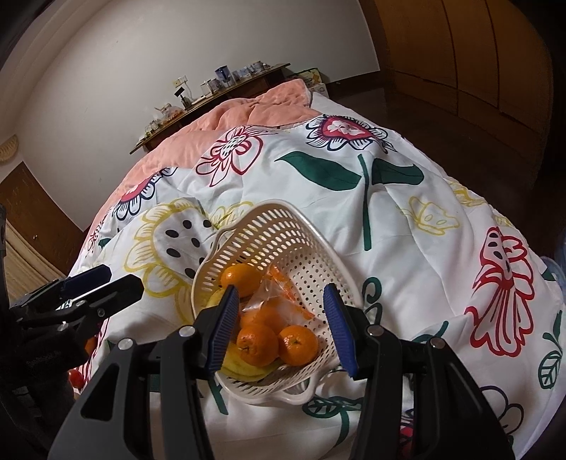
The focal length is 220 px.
How far is the cream perforated basket at [279, 230] from where the picture was taken?
=> 0.24 m.
Tell me the distance between the camera and the banana at [244, 370].
=> 0.17 m.
Measure the straight-line distance from the spot at pixel [289, 70] to the spot at pixel [315, 303].
=> 2.89 m.
How far from the camera would you say the spot at pixel [200, 315] is?
=> 0.09 m.
What's the range from the camera to the spot at pixel [422, 116]?
=> 1.42 m.
